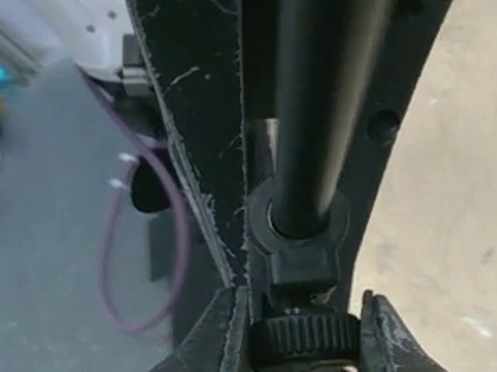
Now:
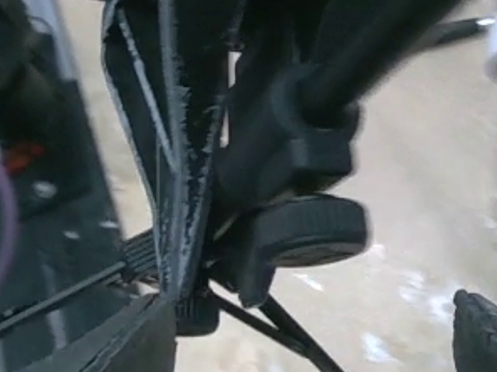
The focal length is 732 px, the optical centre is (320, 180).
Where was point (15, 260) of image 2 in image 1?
[187, 280]
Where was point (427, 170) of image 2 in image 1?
out of view
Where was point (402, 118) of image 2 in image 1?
out of view
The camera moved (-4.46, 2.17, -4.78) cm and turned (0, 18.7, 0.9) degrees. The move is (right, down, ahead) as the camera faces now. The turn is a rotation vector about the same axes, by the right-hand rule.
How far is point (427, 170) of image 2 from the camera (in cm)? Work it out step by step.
Match in image 1: out of view, so can't triangulate
Depth ~ 55.1 cm
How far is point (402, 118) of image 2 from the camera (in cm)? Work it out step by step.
Match in image 1: out of view, so can't triangulate
Depth ~ 57.8 cm
